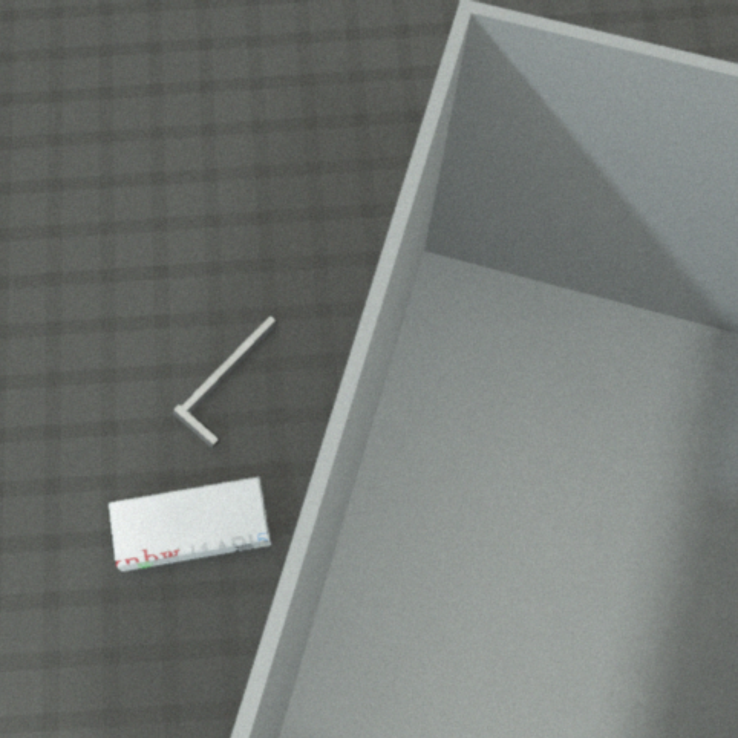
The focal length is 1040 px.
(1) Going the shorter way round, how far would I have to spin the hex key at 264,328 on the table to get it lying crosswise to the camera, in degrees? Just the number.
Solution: 49
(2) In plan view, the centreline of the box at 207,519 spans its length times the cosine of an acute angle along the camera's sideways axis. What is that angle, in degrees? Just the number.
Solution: 11
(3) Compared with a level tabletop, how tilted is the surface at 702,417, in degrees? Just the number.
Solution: 0
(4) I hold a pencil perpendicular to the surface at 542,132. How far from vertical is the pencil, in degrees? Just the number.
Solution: 90
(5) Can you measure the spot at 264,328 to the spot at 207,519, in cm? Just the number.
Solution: 8.9
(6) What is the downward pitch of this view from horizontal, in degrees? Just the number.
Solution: 69
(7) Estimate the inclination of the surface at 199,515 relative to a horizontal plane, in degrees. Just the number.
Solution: 0
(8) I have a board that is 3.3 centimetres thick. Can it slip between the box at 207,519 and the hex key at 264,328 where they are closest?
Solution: no
